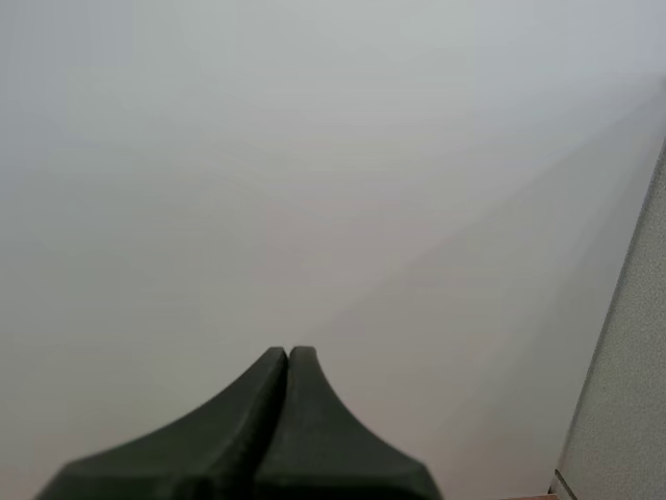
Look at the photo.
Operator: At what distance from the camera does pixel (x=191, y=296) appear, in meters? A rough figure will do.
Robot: It's roughly 0.45 meters from the lens.
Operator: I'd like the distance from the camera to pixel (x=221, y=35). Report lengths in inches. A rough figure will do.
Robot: I'd estimate 14 inches.
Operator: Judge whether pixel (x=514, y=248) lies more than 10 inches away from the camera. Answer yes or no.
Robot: yes
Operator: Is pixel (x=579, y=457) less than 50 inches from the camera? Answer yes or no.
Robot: yes
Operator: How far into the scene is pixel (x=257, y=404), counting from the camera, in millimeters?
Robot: About 80 millimeters from the camera.
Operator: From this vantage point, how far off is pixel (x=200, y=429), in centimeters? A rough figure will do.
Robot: Pixel (x=200, y=429) sits about 6 centimeters away.
